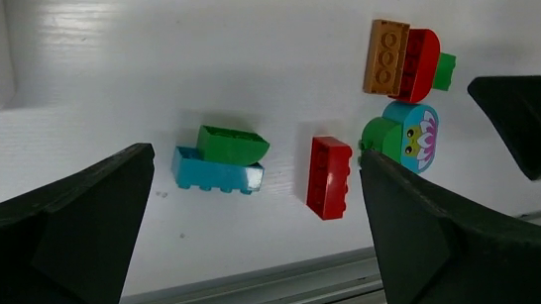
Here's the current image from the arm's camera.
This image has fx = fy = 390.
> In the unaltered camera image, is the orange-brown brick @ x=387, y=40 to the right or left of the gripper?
right
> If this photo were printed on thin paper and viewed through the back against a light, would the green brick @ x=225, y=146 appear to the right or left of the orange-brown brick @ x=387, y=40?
right
